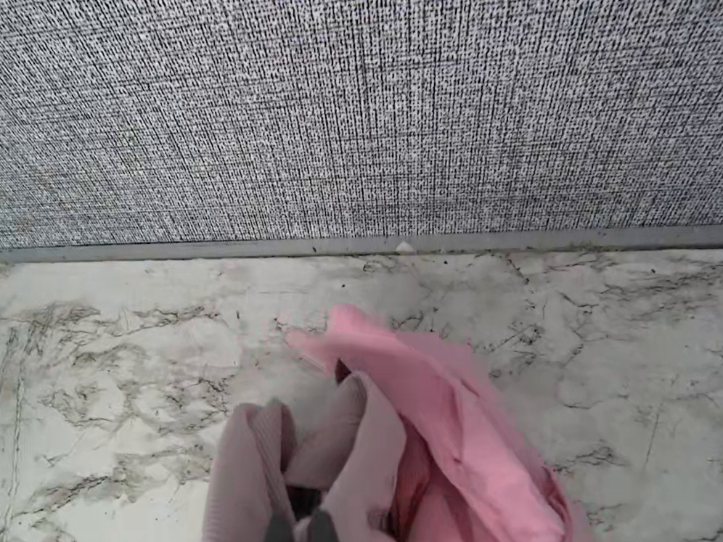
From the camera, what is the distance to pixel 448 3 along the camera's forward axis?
35.2cm

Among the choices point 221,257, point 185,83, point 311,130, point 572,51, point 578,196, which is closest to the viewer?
point 572,51

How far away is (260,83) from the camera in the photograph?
407mm

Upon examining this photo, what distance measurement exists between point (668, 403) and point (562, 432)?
0.281 feet

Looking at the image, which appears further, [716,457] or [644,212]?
[644,212]

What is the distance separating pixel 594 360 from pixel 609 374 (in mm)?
14

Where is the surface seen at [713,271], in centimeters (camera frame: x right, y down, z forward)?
(30.8, 0.0, 47.4)

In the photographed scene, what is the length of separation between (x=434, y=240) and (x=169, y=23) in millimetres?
318

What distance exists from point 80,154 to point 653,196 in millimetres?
566

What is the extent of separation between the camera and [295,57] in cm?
38.7

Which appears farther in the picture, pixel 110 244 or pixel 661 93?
pixel 110 244

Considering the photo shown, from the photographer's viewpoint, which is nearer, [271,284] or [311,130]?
[311,130]

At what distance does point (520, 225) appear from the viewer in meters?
0.529

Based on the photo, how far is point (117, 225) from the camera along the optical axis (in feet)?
1.840

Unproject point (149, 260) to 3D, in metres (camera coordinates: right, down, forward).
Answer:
(-0.248, -0.012, 0.541)

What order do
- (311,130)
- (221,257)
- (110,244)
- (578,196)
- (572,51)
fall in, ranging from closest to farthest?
1. (572,51)
2. (311,130)
3. (578,196)
4. (221,257)
5. (110,244)

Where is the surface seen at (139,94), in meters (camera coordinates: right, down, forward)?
(-0.201, -0.149, 0.417)

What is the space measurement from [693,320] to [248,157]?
419mm

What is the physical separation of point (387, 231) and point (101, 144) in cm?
30.8

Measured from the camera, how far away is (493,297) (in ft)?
1.572

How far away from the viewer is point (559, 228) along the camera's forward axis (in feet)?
1.724

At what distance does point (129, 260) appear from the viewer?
0.546m

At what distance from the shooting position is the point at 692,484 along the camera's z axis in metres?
0.390
